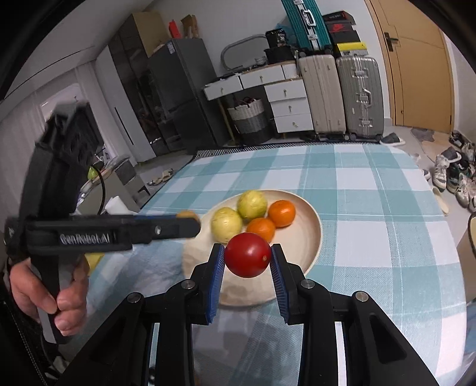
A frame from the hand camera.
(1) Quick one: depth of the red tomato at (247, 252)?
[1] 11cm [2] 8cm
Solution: 1
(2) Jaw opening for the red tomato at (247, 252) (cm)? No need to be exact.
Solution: 3cm
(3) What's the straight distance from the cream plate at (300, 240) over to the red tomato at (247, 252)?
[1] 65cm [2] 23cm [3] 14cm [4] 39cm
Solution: 3
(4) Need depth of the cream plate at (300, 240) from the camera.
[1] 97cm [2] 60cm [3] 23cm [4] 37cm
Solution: 3
